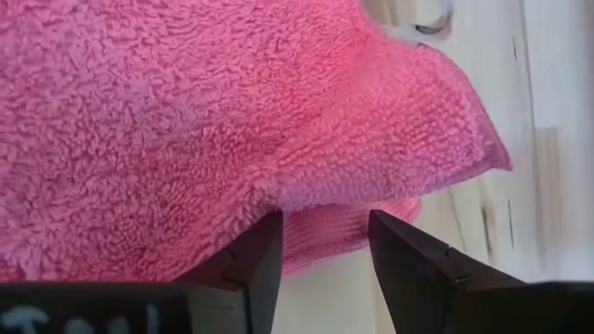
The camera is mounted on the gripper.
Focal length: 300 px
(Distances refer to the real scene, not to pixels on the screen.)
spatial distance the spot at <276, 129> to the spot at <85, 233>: 0.067 metres
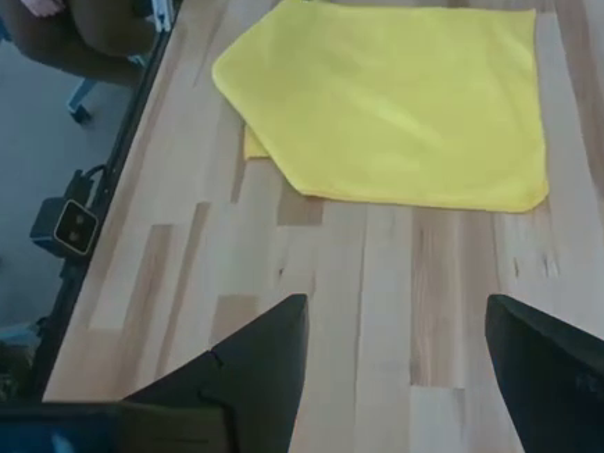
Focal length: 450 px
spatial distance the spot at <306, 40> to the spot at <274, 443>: 0.559 metres
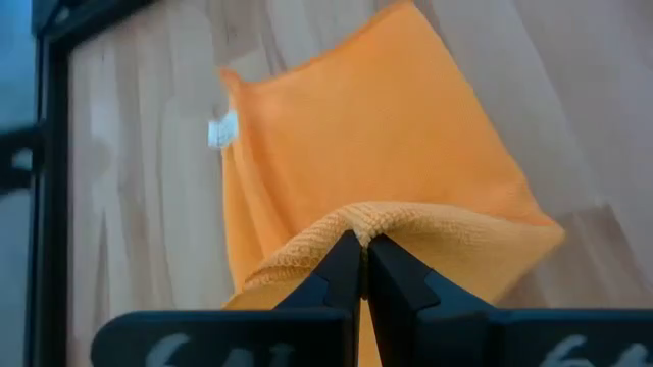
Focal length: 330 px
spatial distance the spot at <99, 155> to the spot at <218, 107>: 0.135 metres
